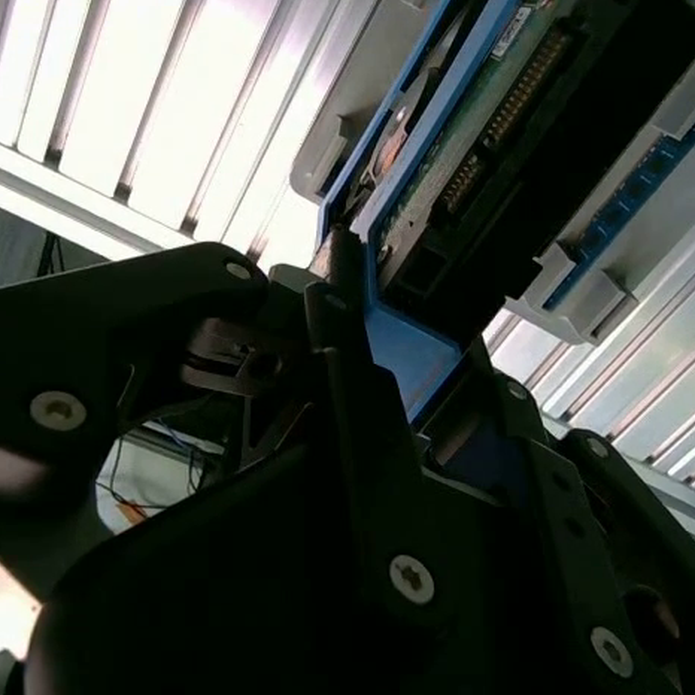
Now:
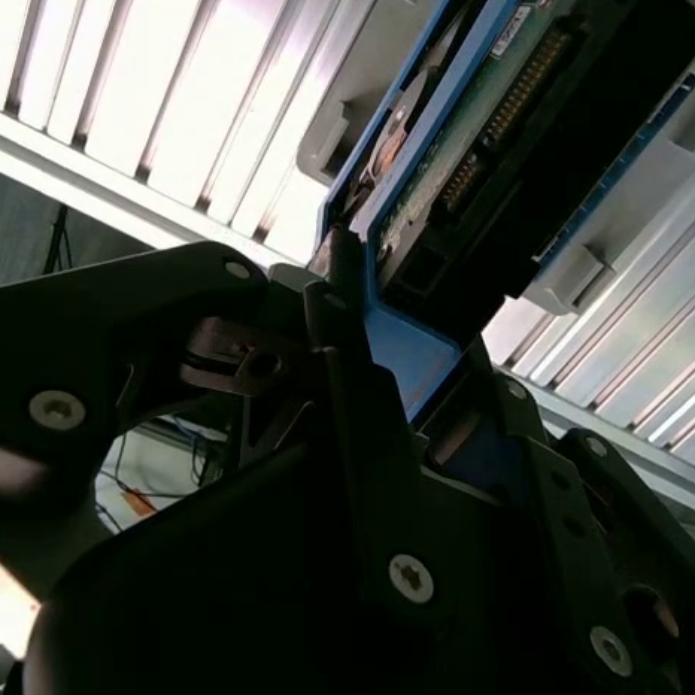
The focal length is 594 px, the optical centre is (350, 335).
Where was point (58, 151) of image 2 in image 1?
[30, 169]
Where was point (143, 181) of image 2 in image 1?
[124, 201]
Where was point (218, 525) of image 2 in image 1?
on the gripper
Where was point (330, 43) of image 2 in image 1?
[329, 46]
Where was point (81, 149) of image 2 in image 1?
[55, 167]
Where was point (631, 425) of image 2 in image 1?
[650, 458]
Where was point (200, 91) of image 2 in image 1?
[184, 104]
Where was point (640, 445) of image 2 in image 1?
[659, 478]
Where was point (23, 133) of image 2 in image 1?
out of view
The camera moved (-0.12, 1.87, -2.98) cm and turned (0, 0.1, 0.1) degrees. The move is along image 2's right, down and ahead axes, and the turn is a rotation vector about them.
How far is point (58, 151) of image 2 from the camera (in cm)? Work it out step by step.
In image 1: (30, 169)
Lens distortion: small
Corrected for the turn = (30, 169) rotated by (0, -0.1, -0.1) degrees = (28, 169)
Disparity in x = 28 - 58 = -30 px
Pixels from centre = 28 - 350 = -322 px
Depth = (focal length × move right - pixels from centre × move ahead) / disparity = (594 × (-0.12) - (-322) × (-2.98)) / (-30) = (-71.28 - 959.56) / (-30) = -1030.84 / (-30) = 34.4 cm
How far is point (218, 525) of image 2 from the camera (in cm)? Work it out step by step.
In image 1: it moves with the camera, so can't triangulate
Estimated depth ≈ 7.0 cm
